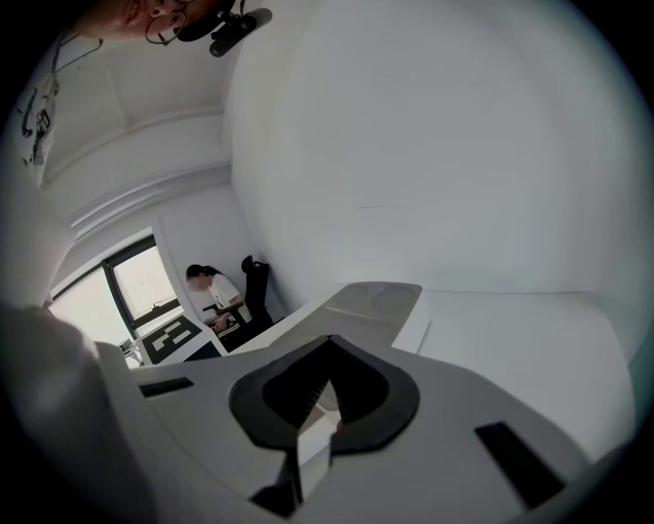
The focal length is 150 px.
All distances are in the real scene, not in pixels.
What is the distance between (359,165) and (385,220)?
16.5 centimetres

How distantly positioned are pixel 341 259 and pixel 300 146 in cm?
46.9

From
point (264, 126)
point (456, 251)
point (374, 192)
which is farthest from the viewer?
point (264, 126)

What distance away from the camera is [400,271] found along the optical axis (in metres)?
0.418

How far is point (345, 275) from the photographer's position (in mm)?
626

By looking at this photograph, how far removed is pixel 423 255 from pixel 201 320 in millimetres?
2095

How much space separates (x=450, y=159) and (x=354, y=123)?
0.842 feet

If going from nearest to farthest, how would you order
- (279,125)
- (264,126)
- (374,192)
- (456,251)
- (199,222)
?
(456,251) < (374,192) < (279,125) < (264,126) < (199,222)

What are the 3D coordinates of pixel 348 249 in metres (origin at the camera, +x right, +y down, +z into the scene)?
(0.077, -0.046, 0.547)

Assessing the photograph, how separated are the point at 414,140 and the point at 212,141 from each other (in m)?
2.368

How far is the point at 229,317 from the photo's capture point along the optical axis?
1243 millimetres

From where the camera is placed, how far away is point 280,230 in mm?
943

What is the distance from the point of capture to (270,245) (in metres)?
1.222

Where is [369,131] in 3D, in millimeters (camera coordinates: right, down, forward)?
(103, -324, 308)

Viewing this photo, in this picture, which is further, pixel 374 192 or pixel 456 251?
pixel 374 192

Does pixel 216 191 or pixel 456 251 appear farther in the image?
pixel 216 191

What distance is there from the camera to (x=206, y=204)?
4.932 ft

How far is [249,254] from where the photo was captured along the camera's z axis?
1.764 m

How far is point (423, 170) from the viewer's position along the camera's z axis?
26.6 centimetres

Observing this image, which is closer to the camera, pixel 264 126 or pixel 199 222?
pixel 264 126

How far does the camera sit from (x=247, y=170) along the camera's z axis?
3.299 ft

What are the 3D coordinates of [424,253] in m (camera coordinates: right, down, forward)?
(0.240, -0.021, 0.343)

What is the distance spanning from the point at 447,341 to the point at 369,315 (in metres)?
0.152
